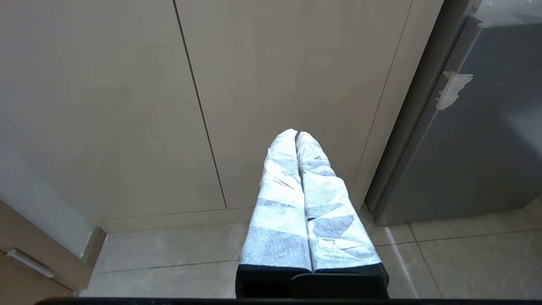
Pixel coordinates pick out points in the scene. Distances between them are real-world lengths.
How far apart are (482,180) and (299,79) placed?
73.1 centimetres

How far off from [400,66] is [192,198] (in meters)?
0.740

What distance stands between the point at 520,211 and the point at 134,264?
1507 mm

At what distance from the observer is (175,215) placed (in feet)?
3.324

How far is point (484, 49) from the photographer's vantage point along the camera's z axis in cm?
53.2

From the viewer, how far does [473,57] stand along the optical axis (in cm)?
54.5

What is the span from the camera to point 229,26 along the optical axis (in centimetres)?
52.7

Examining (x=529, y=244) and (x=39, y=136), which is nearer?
(x=39, y=136)

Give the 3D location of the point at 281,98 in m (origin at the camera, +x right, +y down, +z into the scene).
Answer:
(0.030, -0.135, 0.655)

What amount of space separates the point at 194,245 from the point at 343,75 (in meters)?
0.805

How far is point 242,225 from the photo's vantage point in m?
1.078

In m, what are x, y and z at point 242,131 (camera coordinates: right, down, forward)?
(-0.071, -0.062, 0.737)

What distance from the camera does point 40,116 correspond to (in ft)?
2.060

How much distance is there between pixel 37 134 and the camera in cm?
66.5

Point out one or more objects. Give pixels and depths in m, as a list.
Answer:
- beige cabinet doors (206, 105): 0.660 m

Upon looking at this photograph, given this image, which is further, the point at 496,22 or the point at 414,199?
the point at 414,199

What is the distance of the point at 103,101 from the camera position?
62.0 centimetres

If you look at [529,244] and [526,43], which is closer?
[526,43]
